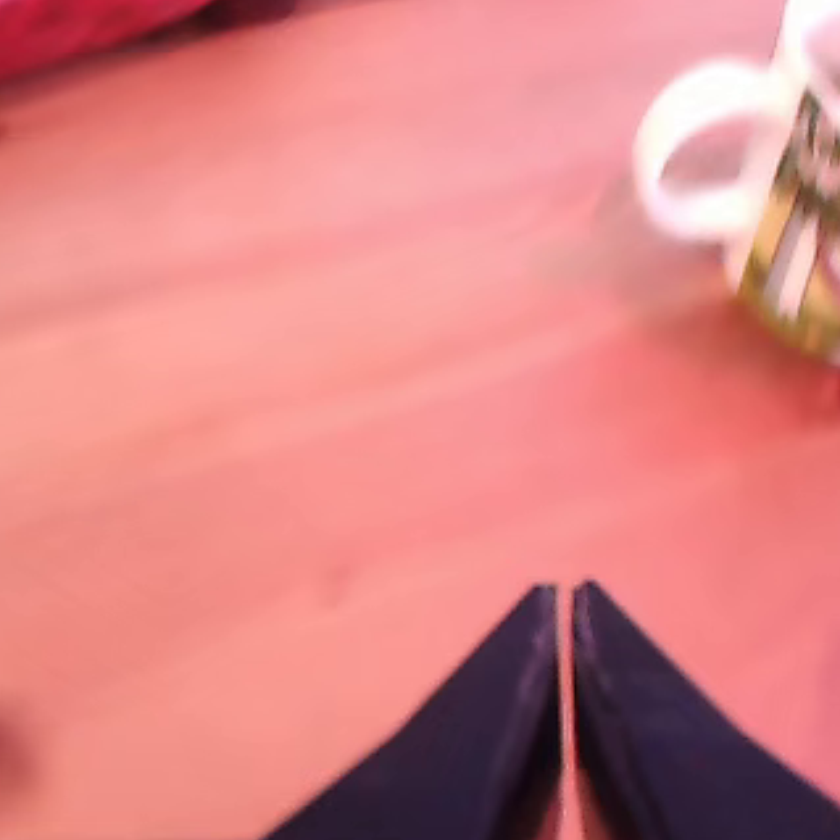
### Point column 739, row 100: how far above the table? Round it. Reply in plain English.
Its height is 0.07 m.

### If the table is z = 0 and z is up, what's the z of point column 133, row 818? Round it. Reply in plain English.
Its height is 0.00 m.

